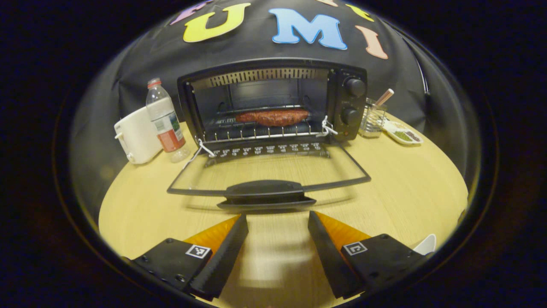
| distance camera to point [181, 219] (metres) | 0.15 |
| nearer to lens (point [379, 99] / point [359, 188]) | point [359, 188] |
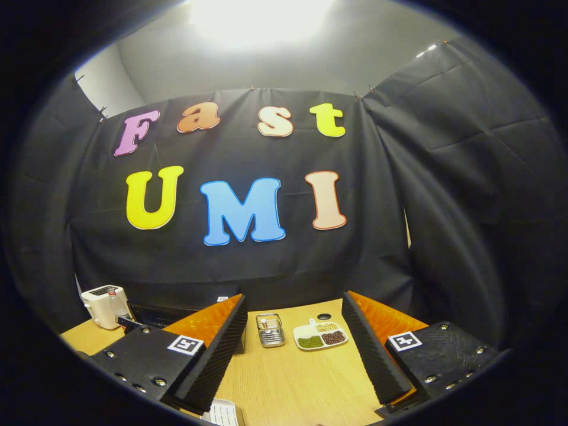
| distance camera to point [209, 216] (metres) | 0.75 |
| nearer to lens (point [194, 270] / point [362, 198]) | point [194, 270] |
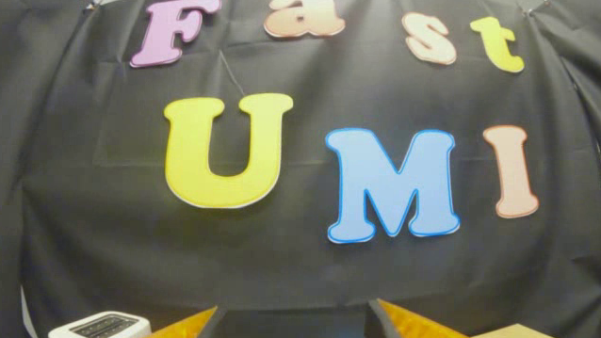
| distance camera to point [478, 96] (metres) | 0.84 |
